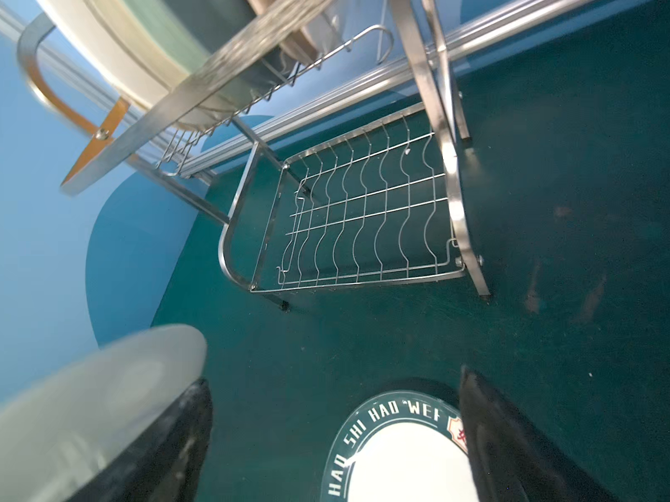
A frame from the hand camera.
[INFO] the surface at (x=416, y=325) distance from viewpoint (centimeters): 36
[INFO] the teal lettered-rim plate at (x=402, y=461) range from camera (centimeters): 31
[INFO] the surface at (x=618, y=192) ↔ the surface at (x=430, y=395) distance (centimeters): 28
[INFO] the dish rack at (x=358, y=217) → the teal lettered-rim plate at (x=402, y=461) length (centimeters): 31
